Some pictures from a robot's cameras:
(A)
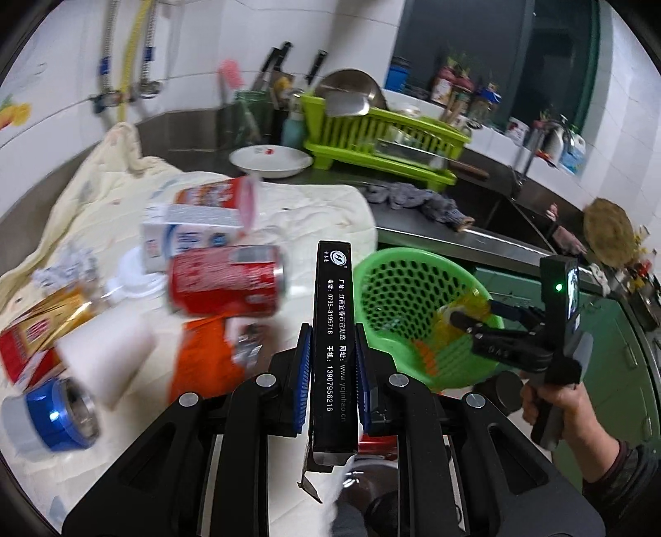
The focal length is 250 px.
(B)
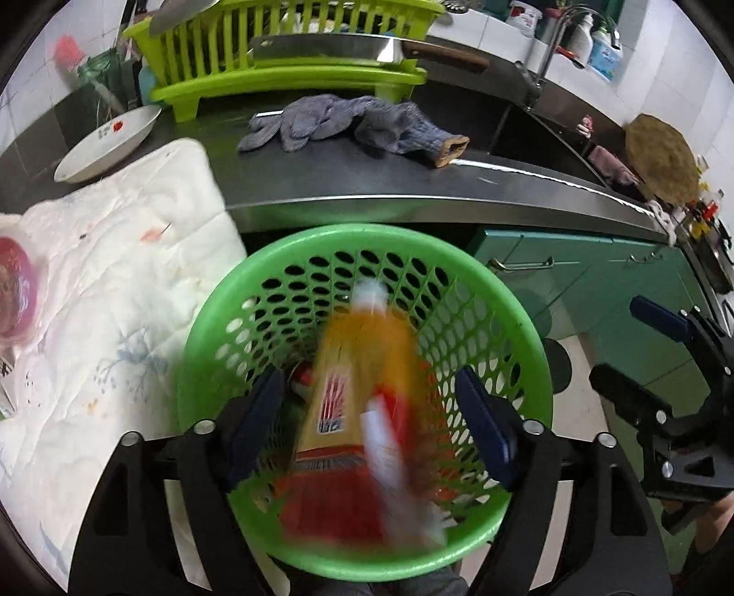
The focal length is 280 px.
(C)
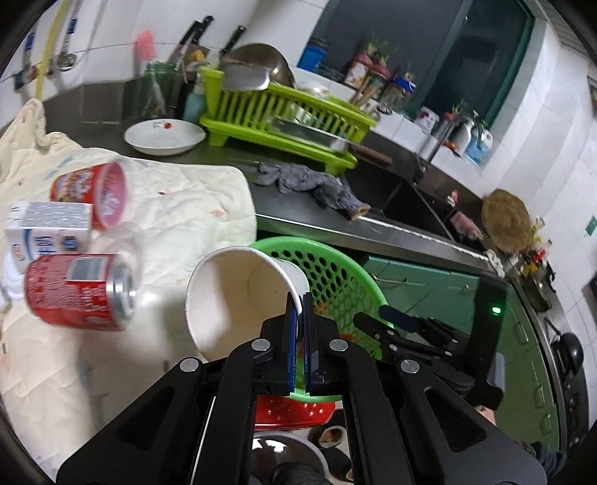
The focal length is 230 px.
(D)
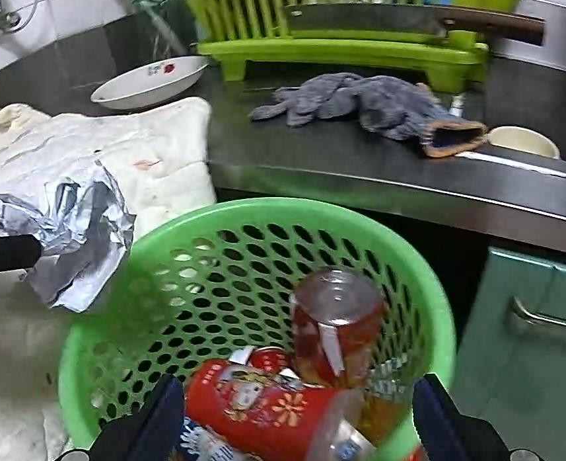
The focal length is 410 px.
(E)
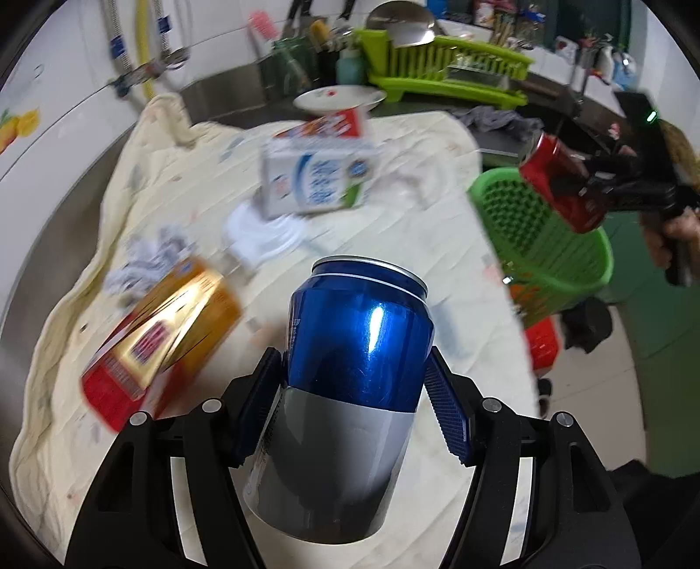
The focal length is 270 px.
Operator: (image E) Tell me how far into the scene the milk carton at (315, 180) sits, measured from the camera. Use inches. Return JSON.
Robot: {"estimate_in": 9.0}
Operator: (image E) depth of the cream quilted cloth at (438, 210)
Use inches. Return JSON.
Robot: {"estimate_in": 10.8}
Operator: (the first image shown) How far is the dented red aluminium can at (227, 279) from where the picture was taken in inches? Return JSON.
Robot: {"estimate_in": 8.0}
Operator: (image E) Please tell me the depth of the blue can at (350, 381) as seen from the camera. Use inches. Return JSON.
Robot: {"estimate_in": 3.3}
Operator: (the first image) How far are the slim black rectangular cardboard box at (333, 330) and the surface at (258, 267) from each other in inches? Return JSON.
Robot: {"estimate_in": 4.8}
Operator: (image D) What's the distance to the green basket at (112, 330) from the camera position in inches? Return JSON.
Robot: {"estimate_in": 12.0}
